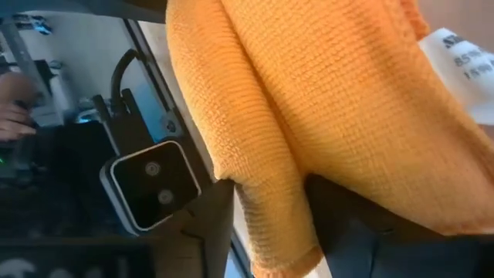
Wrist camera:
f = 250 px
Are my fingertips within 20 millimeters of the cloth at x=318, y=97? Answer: nope
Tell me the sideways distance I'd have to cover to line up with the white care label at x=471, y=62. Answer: 3.8 centimeters to the right
